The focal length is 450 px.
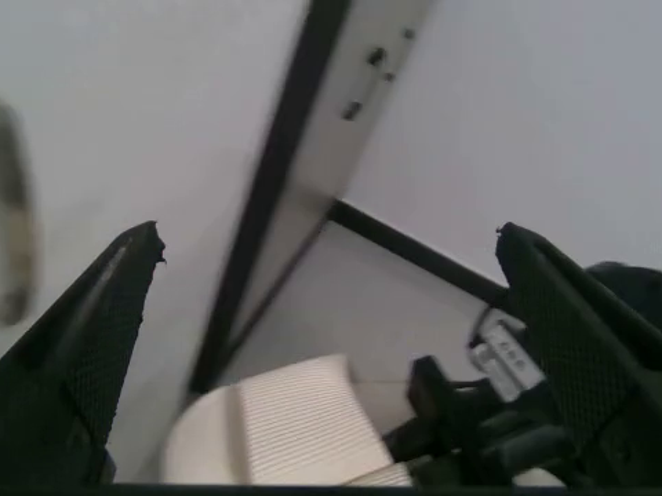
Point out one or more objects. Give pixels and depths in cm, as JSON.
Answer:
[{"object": "handles", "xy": [0, 207], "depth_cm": 18.3}]

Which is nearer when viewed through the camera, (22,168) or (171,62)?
(22,168)

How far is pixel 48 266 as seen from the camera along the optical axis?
0.224 meters

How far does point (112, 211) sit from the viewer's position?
26.6 centimetres

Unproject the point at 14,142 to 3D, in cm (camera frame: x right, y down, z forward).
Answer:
(-13.5, -4.5, 18.0)

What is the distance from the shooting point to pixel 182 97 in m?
0.309

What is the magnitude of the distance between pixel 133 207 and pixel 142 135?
4.7 centimetres

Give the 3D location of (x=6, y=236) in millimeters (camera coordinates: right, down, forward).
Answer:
(-148, -5, 191)

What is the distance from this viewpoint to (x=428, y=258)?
1.172 meters

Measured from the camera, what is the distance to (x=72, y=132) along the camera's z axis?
21.5 centimetres

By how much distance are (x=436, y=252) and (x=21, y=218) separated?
41.56 inches

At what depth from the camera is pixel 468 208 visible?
1.111 metres

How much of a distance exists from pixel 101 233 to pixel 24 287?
6.0 centimetres

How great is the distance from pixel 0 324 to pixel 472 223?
1052mm

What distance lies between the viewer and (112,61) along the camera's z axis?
0.752 ft

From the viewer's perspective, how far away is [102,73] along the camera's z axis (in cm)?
22.5
